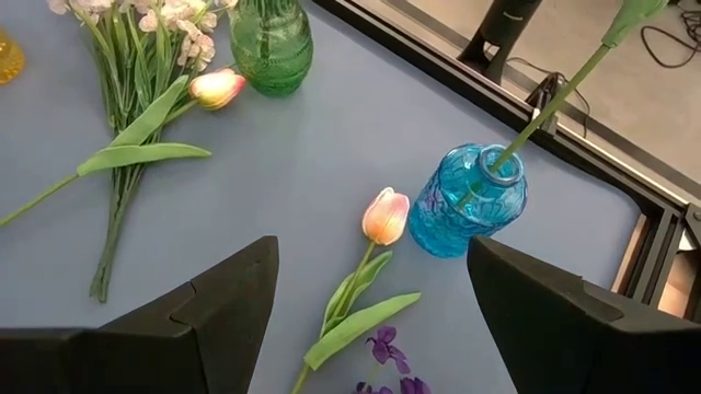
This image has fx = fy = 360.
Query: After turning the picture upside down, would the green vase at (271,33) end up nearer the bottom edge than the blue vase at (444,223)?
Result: yes
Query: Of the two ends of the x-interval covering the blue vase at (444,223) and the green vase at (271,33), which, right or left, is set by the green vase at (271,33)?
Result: left
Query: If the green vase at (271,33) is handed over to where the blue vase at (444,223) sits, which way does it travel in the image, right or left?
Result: right
